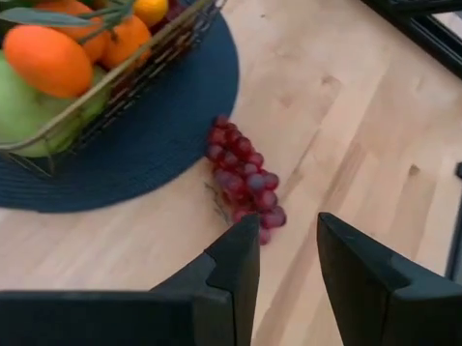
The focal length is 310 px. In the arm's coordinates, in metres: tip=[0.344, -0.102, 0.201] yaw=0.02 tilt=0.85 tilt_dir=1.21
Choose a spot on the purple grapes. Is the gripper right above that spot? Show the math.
Purple grapes: pixel (242, 191)
Spot straight below the gripper: (183, 283)
Gap right in the image ≈ 0.038 m
Gap up in the image ≈ 0.076 m
Image right, in the arm's axes = (cos(yaw), sin(yaw)) = (cos(0.02), sin(0.02)) = (1.000, 0.020)
Image up, in the arm's axes = (-sin(yaw), cos(yaw)) = (-0.020, 1.000)
Move = gap right * image right + gap up * image up = 0.038 * (1.000, 0.020) + 0.076 * (-0.020, 1.000) = (0.036, 0.077) m
Goal = tip + move = (0.344, -0.102) + (0.036, 0.077) = (0.380, -0.025) m
Length of the move = sqrt(0.036^2 + 0.077^2) = 0.085 m
Lined up (within 0.02 m)? 0.085 >= 0.02, so no
